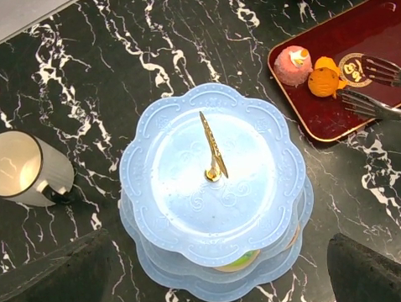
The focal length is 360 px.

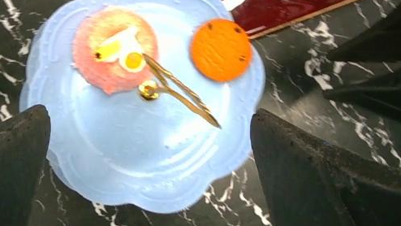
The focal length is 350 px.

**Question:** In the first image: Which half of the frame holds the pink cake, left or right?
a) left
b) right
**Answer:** b) right

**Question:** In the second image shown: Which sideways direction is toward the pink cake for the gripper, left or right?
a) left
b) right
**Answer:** a) left

